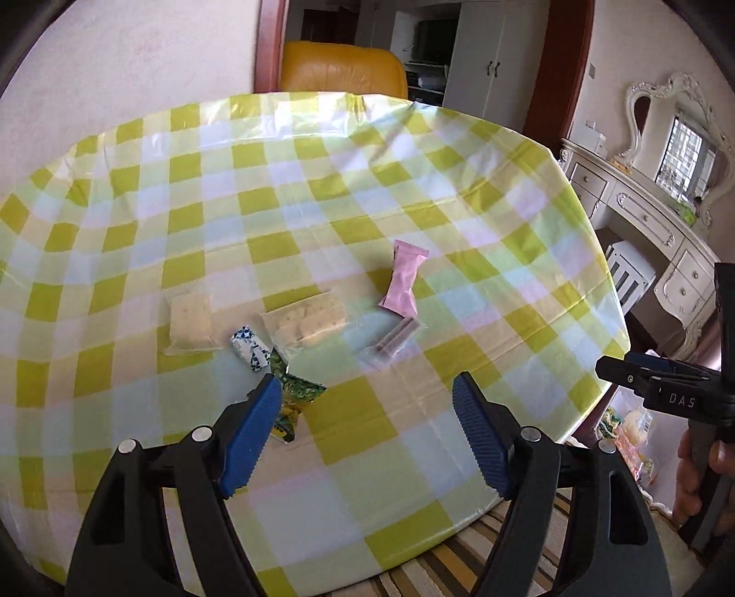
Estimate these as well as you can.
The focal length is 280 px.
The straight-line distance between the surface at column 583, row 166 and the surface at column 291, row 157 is 55.2 inches.
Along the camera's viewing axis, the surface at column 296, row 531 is 5.1 inches out.
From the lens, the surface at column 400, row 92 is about 47.7 inches away.
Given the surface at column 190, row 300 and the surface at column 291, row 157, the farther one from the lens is the surface at column 291, row 157.
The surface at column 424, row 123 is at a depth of 19.2 inches.
